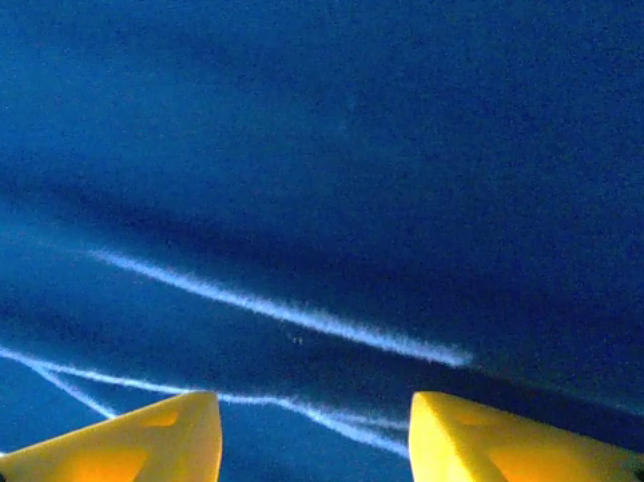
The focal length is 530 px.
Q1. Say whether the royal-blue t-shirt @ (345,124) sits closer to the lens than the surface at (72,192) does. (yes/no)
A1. Yes.

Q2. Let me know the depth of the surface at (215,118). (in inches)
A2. 4.0 inches.

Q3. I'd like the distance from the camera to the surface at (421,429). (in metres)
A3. 0.085 metres.

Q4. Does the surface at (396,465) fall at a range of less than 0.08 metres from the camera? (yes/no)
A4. No.

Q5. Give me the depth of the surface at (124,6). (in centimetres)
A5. 10.1 centimetres.

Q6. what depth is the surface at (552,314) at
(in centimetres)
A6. 9.0 centimetres.

